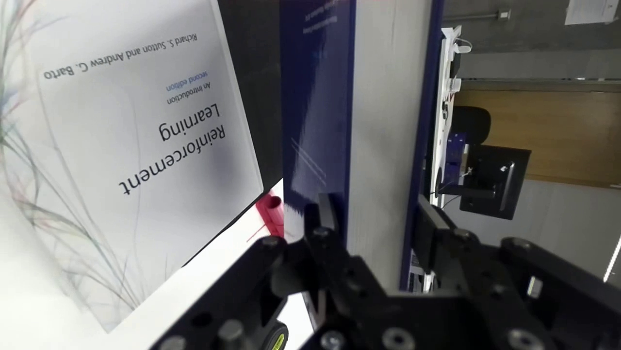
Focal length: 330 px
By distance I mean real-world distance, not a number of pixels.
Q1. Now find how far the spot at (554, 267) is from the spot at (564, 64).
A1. Estimated: 401.6 cm.

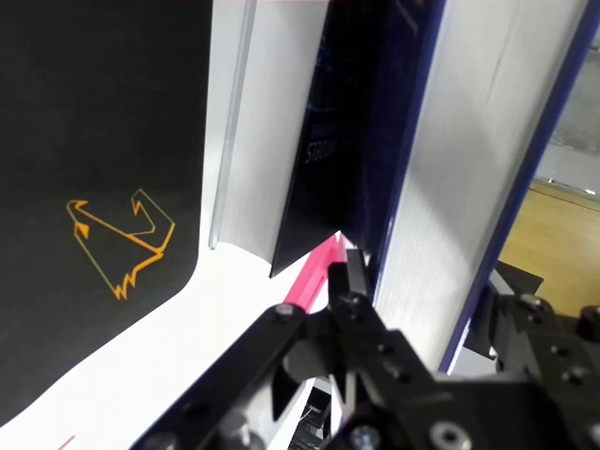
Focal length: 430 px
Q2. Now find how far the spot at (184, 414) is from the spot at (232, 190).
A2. Estimated: 17.8 cm.

